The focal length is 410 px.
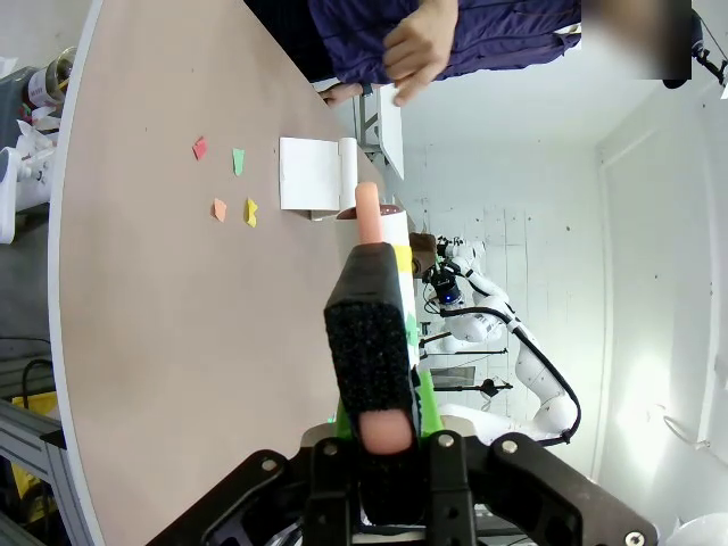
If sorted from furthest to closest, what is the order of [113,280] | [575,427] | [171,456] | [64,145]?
[575,427], [171,456], [113,280], [64,145]

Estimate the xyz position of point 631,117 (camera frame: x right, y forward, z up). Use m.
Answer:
(2.068, 2.611, 1.411)

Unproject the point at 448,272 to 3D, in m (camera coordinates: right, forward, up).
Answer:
(0.240, 1.271, 0.070)

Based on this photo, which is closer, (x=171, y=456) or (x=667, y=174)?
(x=171, y=456)

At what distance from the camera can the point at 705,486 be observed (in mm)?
1690

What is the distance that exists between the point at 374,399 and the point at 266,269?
0.43 metres

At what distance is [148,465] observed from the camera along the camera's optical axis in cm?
27.2

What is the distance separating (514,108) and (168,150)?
3335 mm

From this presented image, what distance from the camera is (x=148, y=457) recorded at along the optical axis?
27.3 cm

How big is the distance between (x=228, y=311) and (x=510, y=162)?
3898 millimetres

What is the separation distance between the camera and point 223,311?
39.9 centimetres

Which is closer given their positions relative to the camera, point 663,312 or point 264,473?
point 264,473

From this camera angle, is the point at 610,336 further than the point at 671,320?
Yes

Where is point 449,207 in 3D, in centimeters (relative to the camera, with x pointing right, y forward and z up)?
(76.9, 396.1, 86.4)

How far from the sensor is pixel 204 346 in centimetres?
36.4

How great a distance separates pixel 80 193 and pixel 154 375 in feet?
0.50

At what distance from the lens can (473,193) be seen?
388.0 cm

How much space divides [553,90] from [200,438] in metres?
3.20

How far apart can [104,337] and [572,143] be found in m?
4.16

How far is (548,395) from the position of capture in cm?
114.6

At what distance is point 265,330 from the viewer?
19.51 inches

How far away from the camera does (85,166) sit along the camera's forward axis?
218 mm

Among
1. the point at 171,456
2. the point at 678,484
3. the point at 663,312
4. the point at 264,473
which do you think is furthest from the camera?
the point at 663,312
